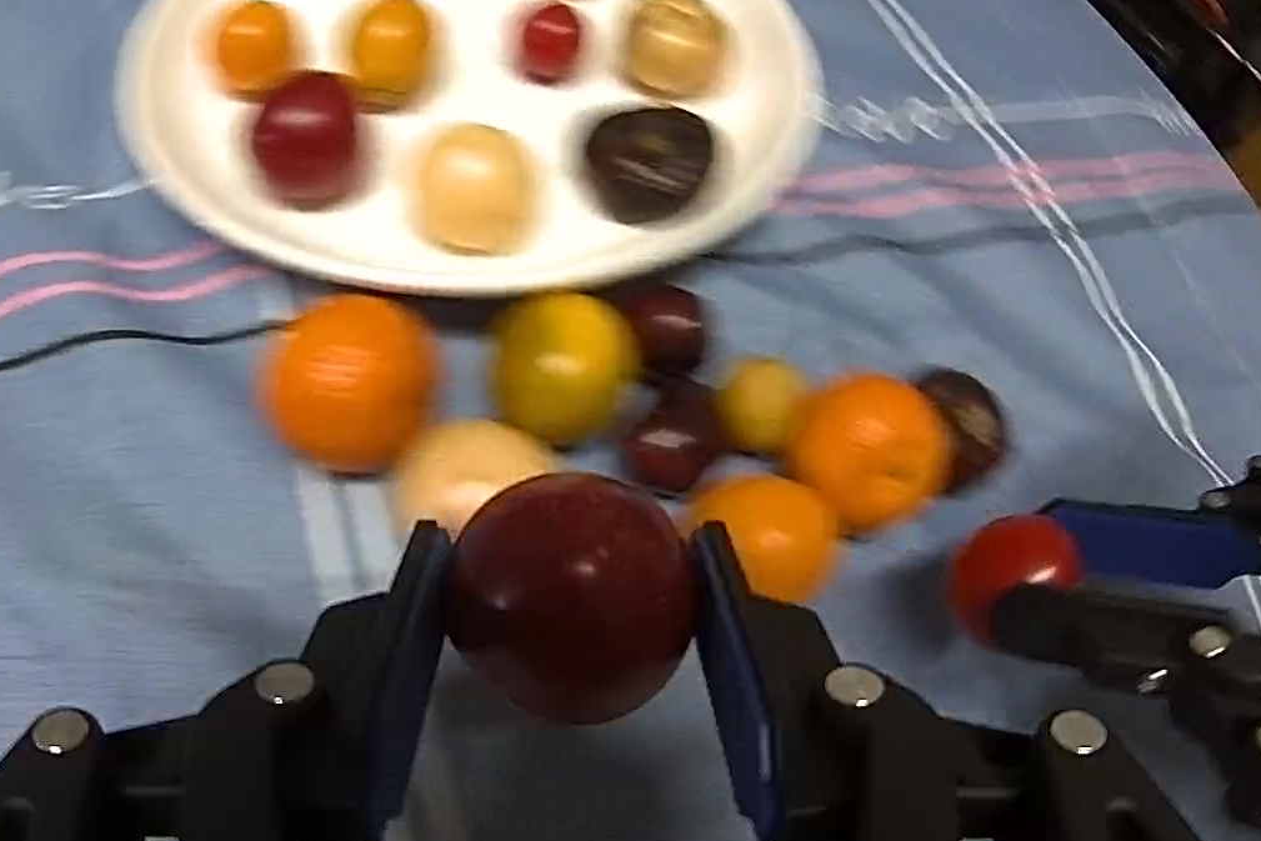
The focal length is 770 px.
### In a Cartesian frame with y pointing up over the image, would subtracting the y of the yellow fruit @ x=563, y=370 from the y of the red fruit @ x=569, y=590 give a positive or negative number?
Negative.

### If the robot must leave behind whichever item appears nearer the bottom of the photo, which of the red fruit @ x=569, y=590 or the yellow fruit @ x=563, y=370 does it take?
The yellow fruit.

